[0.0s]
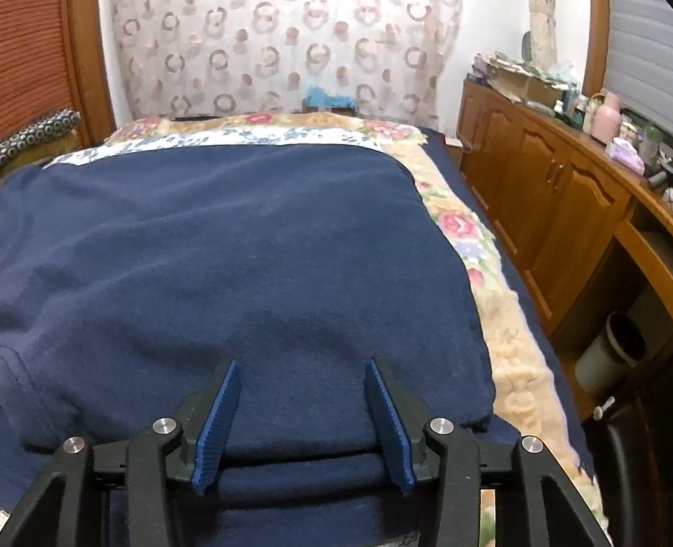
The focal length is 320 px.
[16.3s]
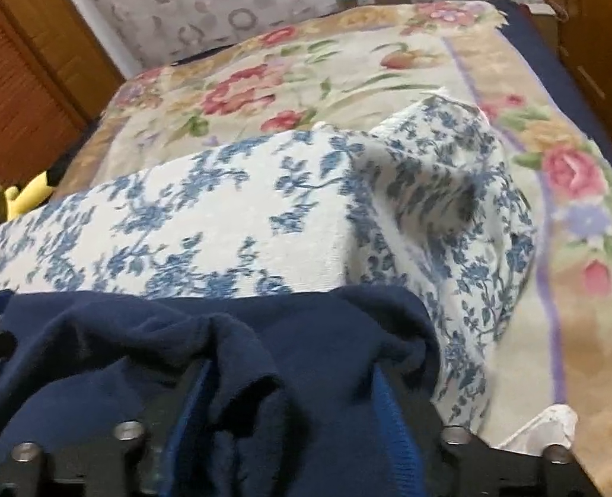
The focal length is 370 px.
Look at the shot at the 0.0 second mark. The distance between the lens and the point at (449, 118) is 1.919 m.
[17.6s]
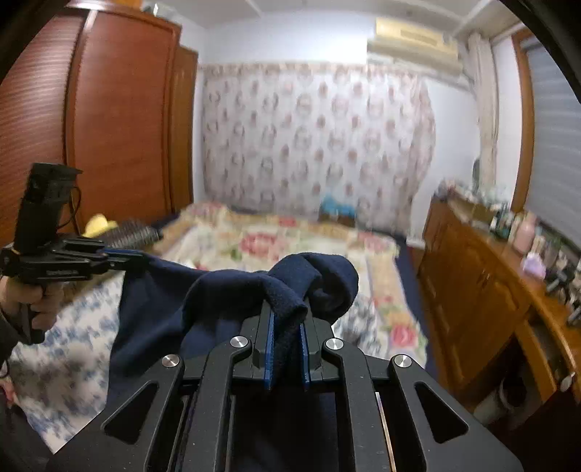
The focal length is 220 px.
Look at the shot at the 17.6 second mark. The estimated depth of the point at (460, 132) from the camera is 1.405 m.
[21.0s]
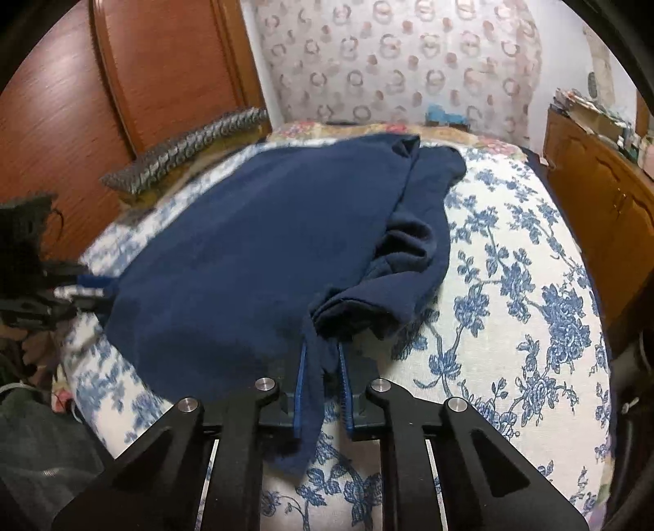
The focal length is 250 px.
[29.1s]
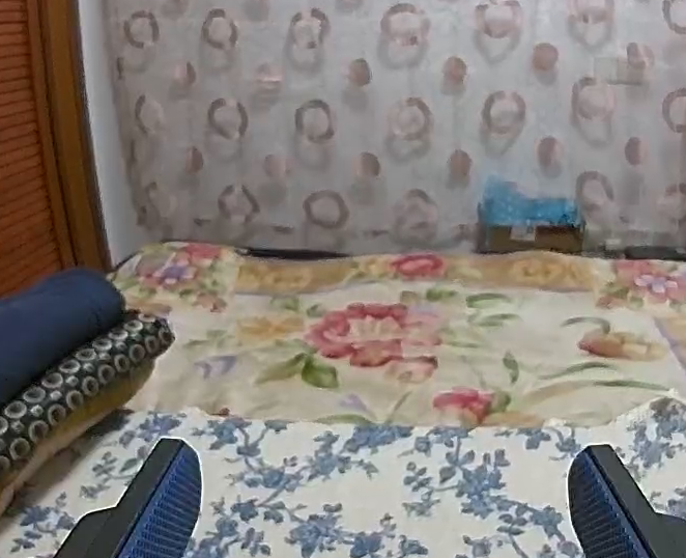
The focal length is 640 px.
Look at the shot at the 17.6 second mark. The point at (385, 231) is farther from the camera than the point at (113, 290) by 1.581 m.
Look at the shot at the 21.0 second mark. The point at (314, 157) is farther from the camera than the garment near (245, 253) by 0.068 m.
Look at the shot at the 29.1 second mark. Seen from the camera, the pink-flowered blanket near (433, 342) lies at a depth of 1.170 m.
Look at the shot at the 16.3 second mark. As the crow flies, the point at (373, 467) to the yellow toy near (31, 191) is 0.948 m.
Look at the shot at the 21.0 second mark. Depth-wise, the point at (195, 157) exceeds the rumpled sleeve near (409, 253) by 0.214 m.
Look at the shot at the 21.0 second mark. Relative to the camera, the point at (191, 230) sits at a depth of 0.208 m.
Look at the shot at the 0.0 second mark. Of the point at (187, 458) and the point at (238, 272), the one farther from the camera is the point at (238, 272).
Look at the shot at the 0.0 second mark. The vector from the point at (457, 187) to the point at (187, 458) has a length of 1.006 m.
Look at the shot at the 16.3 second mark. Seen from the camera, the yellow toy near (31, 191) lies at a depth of 0.706 m.
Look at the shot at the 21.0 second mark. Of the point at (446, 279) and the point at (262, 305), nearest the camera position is the point at (262, 305).
